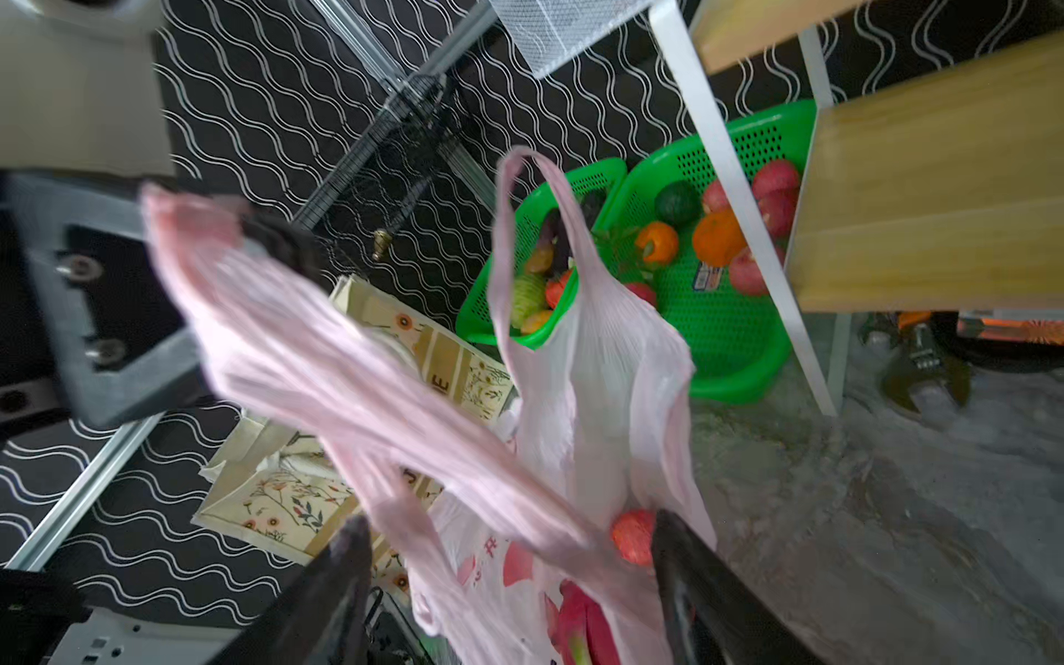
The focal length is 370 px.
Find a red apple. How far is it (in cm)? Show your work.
Location: (744, 273)
Edges: (736, 255), (753, 296)
Size in the image = √((753 − 736)² + (296 − 255)²) = 44 px
Actual size ≈ 4.8 cm
Depth = focal length × actual size ÷ size in the image = 370 × 4.8 ÷ 44 = 40.4 cm
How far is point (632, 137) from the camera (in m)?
0.623
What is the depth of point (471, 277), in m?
0.875
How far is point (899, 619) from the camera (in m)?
0.253
